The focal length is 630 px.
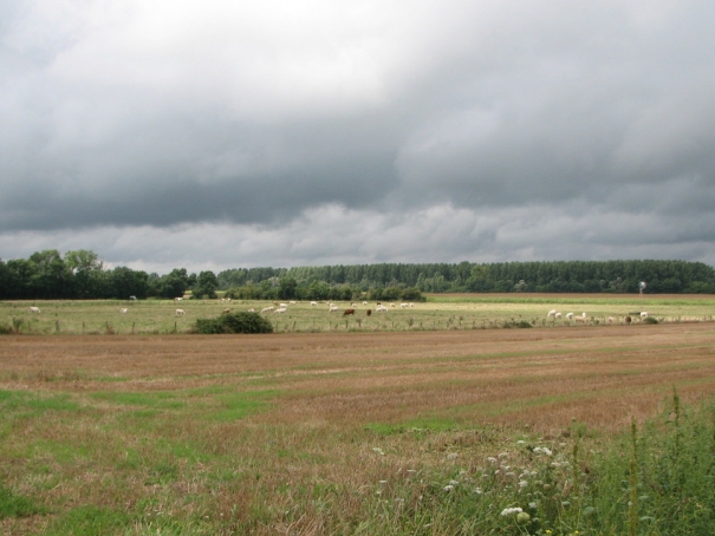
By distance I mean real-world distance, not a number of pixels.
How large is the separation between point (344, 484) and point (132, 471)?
12.1 feet

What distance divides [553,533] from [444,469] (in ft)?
6.72

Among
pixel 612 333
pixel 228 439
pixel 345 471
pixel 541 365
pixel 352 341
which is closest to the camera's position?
pixel 345 471

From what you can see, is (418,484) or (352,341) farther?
(352,341)

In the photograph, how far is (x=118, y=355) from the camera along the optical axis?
29880 millimetres

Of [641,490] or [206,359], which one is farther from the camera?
[206,359]

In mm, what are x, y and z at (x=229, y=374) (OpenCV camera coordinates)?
(-4813, 4055, 23698)

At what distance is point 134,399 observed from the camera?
17.3m

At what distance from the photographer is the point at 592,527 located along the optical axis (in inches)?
267

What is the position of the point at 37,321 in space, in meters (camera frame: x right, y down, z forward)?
(-27.80, 4.72, 54.75)

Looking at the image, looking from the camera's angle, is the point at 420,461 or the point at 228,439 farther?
the point at 228,439

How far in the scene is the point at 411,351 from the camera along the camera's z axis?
3429 centimetres

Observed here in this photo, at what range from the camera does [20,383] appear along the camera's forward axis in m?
19.8

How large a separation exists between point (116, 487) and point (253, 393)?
394 inches

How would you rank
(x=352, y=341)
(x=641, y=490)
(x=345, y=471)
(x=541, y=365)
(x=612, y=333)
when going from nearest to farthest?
(x=641, y=490)
(x=345, y=471)
(x=541, y=365)
(x=352, y=341)
(x=612, y=333)

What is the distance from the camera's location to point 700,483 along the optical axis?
676 cm

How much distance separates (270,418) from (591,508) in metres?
9.24

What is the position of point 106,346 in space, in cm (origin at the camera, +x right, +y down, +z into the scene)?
(-1394, 440, 3504)

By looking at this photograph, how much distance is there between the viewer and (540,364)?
2764 cm

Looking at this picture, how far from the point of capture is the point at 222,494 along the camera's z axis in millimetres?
7751

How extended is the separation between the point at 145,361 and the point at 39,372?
5.77 meters

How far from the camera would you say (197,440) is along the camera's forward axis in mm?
11840

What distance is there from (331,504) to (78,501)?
3540mm
